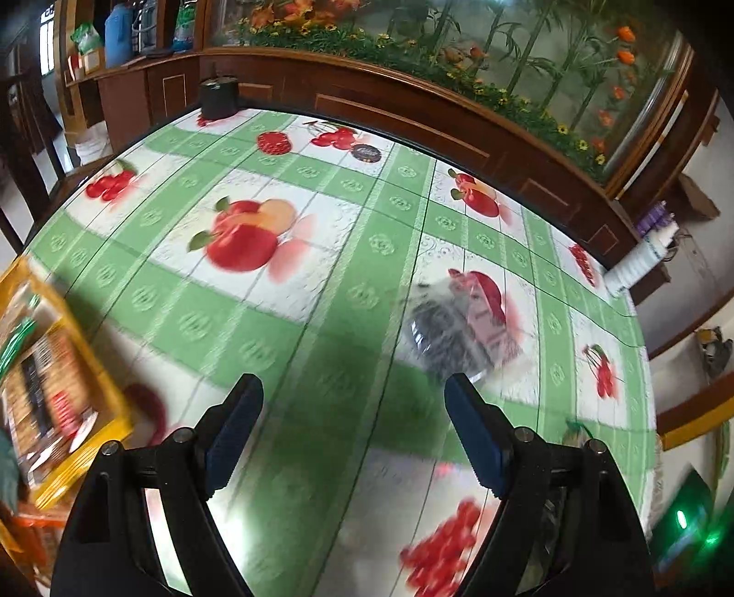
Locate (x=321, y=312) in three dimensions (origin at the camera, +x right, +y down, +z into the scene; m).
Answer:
(-0.021, 0.008, 0.187)

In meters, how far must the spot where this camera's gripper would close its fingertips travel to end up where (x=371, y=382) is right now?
0.04

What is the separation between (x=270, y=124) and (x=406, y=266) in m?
0.27

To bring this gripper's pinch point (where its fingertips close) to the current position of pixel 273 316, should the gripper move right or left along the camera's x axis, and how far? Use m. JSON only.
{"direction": "left", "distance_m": 0.051}

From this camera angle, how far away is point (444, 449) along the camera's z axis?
155 millimetres

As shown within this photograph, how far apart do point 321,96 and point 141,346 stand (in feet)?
3.35

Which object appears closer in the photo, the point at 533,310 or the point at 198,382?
the point at 198,382

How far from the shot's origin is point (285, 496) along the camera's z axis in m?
0.12

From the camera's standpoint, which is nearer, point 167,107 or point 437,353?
point 437,353

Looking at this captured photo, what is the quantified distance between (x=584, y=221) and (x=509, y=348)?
119.5 centimetres

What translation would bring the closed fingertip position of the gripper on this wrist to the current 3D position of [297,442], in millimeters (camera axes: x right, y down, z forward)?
(-30, 44, 11)

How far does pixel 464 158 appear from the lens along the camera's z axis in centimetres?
89.4

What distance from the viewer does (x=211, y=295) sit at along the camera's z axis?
0.576ft

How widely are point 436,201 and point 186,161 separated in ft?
0.92

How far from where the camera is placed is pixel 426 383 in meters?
0.18

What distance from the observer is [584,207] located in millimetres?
838

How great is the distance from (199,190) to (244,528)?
268 millimetres

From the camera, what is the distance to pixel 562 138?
71.9 cm

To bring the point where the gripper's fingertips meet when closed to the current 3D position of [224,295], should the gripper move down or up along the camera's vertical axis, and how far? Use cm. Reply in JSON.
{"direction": "up", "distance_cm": 3.8}

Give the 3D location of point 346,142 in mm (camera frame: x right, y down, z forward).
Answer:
(-8, -197, 313)

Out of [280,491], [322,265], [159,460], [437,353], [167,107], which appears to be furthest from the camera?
[167,107]

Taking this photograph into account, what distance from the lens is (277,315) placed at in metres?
0.18

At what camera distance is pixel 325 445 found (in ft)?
0.47

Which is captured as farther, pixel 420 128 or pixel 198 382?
pixel 420 128

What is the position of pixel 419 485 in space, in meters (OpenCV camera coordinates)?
(0.040, 0.110, 0.140)

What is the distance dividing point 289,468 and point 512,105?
1.14 metres

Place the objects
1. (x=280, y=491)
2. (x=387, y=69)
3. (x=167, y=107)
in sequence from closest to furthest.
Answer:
1. (x=280, y=491)
2. (x=387, y=69)
3. (x=167, y=107)
